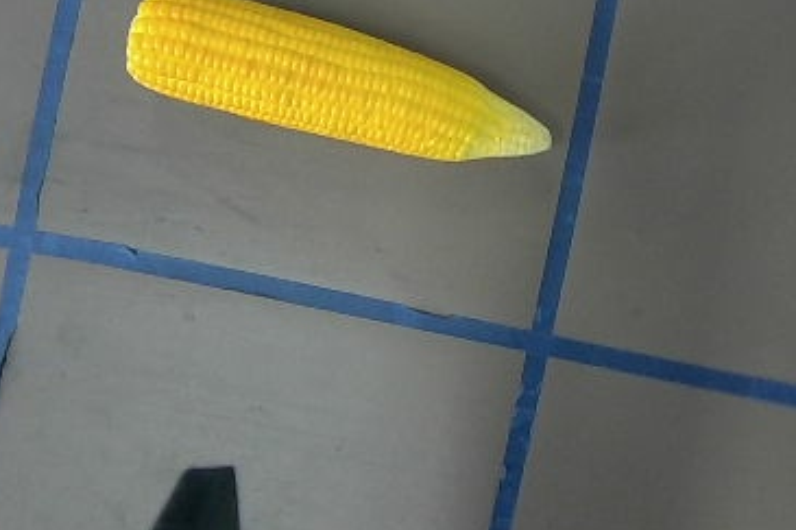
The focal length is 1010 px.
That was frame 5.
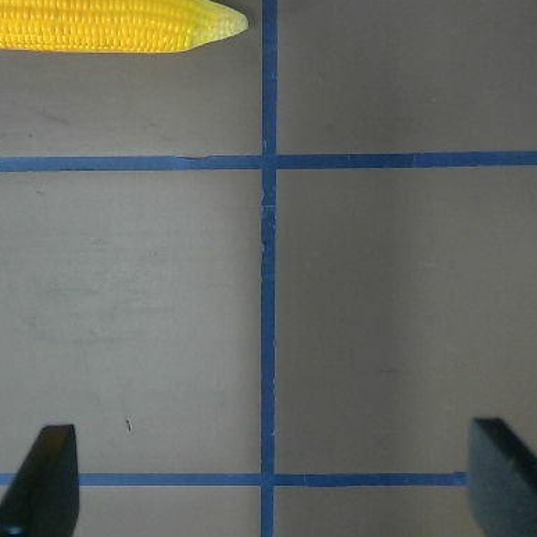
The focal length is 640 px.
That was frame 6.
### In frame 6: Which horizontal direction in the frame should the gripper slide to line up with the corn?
left

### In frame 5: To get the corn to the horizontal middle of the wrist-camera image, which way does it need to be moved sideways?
right

